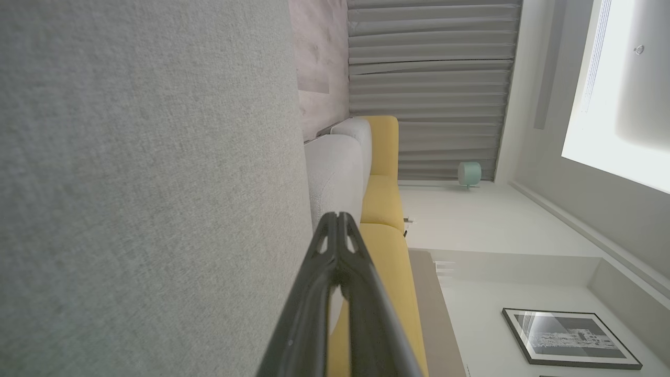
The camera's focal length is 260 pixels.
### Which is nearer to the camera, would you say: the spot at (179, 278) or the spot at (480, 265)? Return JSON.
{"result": "spot at (179, 278)"}

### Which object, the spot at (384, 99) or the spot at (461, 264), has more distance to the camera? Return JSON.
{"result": "spot at (384, 99)"}

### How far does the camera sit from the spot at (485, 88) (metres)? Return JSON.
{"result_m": 3.22}

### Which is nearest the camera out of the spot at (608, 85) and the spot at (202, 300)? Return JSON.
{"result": "spot at (202, 300)"}

